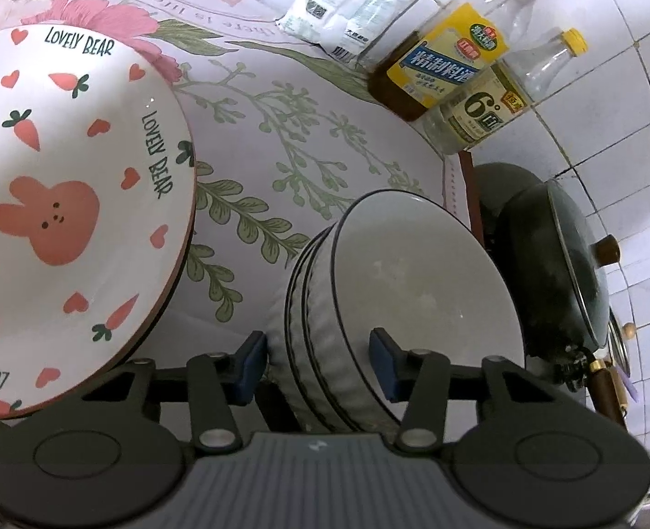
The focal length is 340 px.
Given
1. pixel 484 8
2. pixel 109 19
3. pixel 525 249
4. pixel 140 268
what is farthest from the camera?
pixel 525 249

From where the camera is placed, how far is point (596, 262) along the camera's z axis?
0.37 metres

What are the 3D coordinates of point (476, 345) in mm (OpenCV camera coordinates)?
(80, 43, 166)

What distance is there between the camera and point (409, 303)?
17.6 centimetres

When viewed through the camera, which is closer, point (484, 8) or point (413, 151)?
point (484, 8)

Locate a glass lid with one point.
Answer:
[584,263]

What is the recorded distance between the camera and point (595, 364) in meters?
0.29

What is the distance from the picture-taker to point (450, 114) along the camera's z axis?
38.7cm

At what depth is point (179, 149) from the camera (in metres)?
0.15

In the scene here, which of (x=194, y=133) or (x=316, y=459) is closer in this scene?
(x=316, y=459)

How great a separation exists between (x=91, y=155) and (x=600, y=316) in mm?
544

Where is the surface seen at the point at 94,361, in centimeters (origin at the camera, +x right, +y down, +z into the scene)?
(-8.3, 3.6, 10.0)

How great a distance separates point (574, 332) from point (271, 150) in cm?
38.7

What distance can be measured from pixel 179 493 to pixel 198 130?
0.22 meters

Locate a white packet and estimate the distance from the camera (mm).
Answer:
(339, 10), 288 mm

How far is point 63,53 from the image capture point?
4.95 inches

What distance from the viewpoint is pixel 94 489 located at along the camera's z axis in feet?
0.13

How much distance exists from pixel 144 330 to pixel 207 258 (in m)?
0.08

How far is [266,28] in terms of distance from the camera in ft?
0.99
